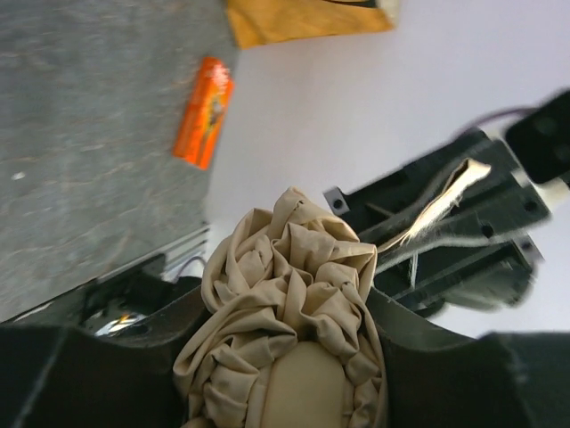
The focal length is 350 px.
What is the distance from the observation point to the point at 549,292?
0.715 m

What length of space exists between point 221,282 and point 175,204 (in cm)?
58.1

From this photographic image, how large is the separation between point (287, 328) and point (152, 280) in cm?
52.1

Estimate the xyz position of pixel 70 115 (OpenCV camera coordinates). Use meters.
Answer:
(-0.222, -0.100, 0.349)

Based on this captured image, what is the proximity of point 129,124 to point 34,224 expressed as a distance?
0.546 ft

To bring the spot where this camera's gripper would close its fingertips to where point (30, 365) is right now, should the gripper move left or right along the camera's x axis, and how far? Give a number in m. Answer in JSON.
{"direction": "left", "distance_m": 0.032}

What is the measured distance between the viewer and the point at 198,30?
1.751ft

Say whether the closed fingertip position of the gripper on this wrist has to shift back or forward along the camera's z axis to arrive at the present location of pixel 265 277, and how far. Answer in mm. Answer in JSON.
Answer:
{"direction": "back", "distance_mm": 57}

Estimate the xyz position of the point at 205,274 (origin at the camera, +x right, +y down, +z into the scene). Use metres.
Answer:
(-0.023, 0.016, 0.096)

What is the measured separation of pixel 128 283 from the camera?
0.531m

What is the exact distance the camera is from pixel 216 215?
828 mm

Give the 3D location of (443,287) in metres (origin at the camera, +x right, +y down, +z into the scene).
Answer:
(0.083, 0.039, 0.188)

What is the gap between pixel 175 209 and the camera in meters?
0.646

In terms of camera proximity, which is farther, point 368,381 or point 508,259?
point 508,259

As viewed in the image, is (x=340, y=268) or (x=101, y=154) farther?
(x=101, y=154)

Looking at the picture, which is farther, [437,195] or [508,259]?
[508,259]

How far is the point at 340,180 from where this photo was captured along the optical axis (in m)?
0.765

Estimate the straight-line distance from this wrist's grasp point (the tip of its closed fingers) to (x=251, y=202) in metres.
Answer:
0.664

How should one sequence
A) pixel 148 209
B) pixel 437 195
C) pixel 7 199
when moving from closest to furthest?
pixel 437 195
pixel 7 199
pixel 148 209

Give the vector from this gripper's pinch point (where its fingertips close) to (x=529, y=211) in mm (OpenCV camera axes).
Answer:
(122, -21, 24)

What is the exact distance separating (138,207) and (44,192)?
177 millimetres

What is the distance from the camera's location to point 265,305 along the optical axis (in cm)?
8.3

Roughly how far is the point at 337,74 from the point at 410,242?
67.0 centimetres

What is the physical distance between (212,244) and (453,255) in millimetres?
723

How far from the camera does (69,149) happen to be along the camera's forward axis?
359 mm

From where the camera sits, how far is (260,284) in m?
0.087

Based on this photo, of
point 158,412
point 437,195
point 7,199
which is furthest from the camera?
point 7,199
